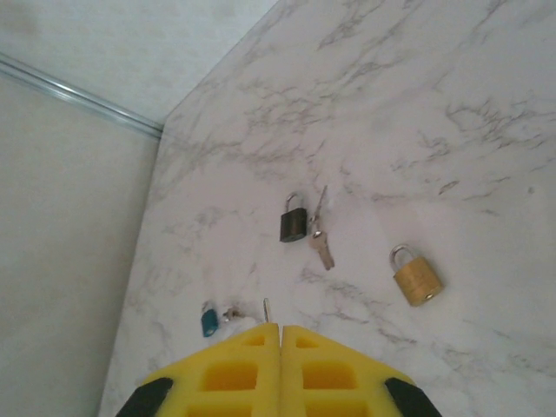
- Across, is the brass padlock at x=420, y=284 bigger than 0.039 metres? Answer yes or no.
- no
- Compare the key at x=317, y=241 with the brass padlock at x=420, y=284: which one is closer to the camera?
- the brass padlock
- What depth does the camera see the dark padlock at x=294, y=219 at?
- 33.4 centimetres
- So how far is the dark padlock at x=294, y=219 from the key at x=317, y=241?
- 3.4 centimetres
